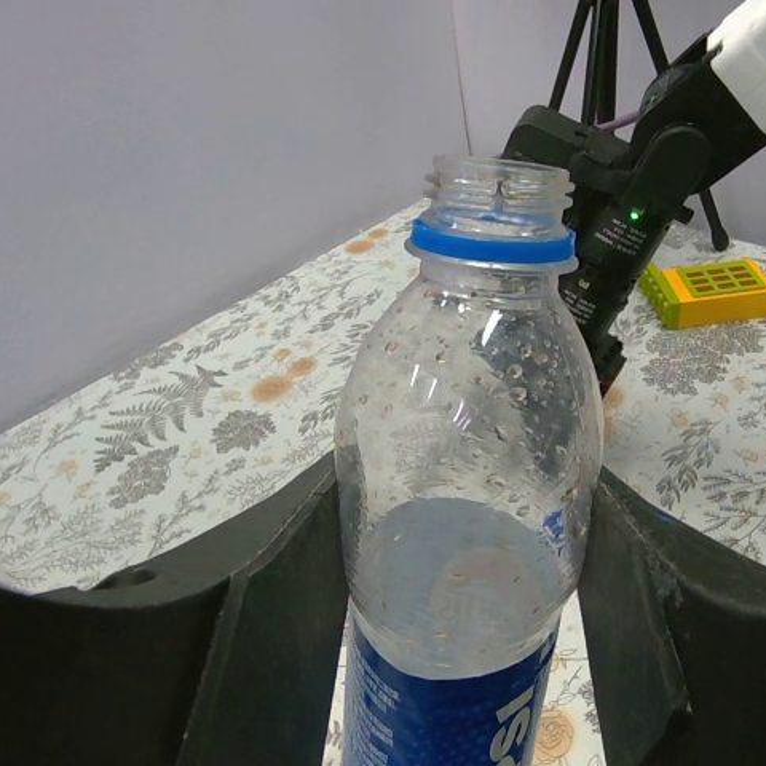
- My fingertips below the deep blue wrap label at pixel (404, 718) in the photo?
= No
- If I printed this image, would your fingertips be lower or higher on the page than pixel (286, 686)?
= Higher
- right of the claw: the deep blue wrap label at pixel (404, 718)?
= No
